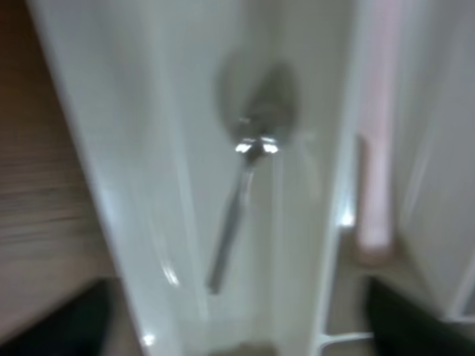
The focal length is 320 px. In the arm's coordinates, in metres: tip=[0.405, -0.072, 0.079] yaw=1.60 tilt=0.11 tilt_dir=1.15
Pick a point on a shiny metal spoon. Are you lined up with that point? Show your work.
Shiny metal spoon: at (262, 129)
Where the gripper would land: (223, 162)
Error right in the image ≈ 0.021 m
Error up in the image ≈ 0.019 m
Image right, in the arm's axes = (cos(yaw), sin(yaw)) = (cos(1.60), sin(1.60)) = (-0.029, 1.000)
Image up, in the arm's axes = (-sin(yaw), cos(yaw)) = (-1.000, -0.029)
Move = error right · image right + error up · image up = 0.021 · (-0.029, 1.000) + 0.019 · (-1.000, -0.029) = (-0.020, 0.020) m
Target = tip + move = (0.405, -0.072) + (-0.020, 0.020) = (0.385, -0.052) m
Length of the move = √((-0.020)² + 0.020²) = 0.028 m
Lined up (within 0.02 m)? 0.028 ≥ 0.02, so no
